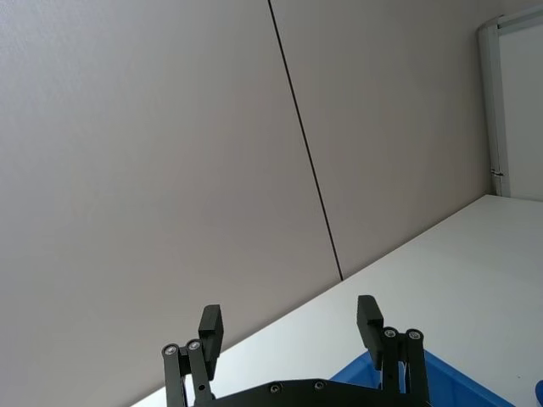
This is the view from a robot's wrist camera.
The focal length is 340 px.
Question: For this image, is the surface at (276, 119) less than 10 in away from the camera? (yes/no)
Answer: no

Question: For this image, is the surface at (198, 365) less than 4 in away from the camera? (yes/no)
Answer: no

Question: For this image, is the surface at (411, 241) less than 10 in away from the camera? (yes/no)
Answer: no

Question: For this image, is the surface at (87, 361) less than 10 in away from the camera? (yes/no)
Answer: no

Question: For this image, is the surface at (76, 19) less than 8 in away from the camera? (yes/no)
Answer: no

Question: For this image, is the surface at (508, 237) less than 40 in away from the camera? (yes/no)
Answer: yes

